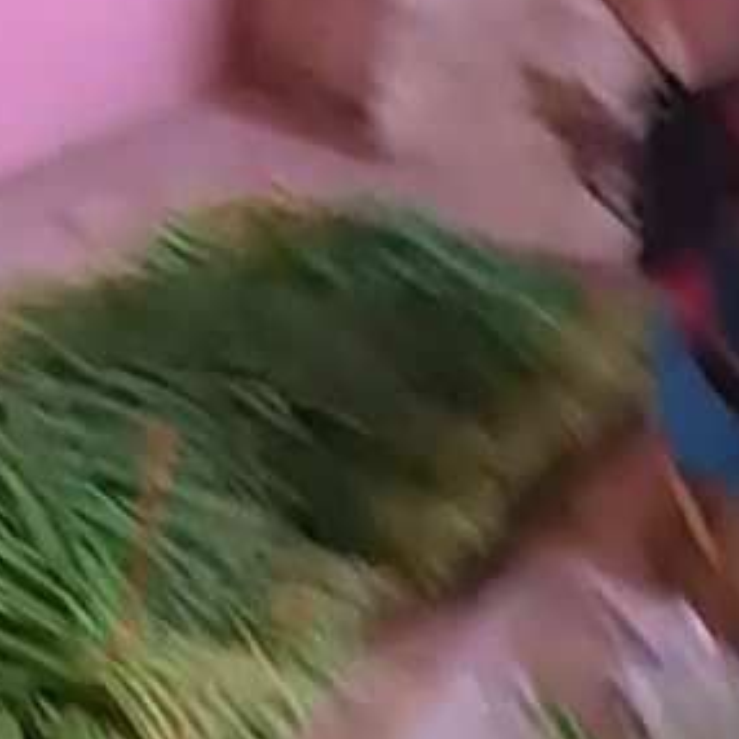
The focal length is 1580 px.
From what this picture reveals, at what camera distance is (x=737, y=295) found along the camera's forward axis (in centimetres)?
124.4

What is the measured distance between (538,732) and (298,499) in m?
0.440

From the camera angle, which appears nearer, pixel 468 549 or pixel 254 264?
pixel 468 549

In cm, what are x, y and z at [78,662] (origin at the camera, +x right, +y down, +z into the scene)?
(-22.5, 22.7, 119.7)

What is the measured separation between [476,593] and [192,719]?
34.2 centimetres

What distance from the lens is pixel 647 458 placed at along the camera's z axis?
1.604m

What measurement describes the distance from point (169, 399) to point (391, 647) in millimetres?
343

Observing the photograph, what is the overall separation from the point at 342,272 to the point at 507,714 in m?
0.797

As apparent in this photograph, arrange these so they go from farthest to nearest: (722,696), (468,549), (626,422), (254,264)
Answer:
(254,264)
(626,422)
(468,549)
(722,696)

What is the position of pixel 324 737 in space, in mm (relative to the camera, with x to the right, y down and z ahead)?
(-35, 293, 1238)

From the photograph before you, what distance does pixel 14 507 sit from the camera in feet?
4.288

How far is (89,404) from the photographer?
152.0cm

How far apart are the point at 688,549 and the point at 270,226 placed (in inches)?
28.36

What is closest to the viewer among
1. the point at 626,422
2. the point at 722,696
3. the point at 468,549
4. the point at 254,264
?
the point at 722,696

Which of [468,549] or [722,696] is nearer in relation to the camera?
[722,696]

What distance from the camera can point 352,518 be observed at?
1564 millimetres

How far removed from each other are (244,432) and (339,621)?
264 millimetres

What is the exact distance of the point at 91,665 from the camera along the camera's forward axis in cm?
119.2

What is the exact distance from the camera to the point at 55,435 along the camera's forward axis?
147.5 centimetres

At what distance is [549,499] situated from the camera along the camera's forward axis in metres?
1.681

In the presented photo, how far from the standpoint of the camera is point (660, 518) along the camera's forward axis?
4.868ft

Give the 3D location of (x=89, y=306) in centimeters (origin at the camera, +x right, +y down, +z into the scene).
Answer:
(-33.1, -7.5, 185.8)
